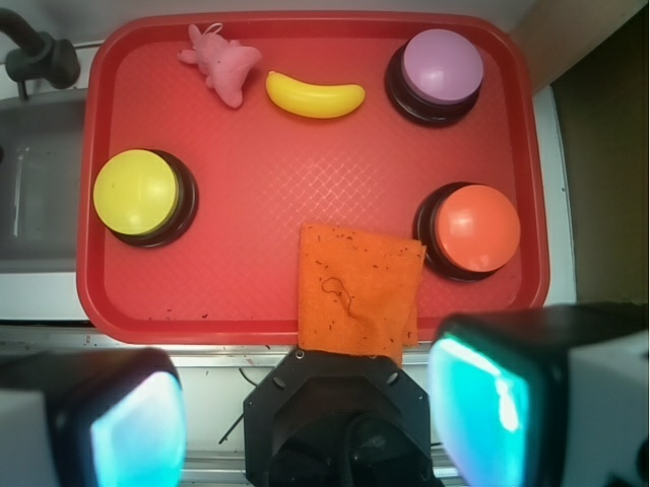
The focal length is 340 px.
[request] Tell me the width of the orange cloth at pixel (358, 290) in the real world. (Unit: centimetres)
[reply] 9.9
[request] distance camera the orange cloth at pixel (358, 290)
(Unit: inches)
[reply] 10.7
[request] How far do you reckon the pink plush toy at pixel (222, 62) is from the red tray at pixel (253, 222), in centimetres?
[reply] 14.3
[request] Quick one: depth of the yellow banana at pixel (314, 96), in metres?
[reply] 0.287
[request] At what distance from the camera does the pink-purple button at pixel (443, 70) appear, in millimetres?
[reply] 272
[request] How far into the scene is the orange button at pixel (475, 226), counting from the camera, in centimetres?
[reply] 26.6
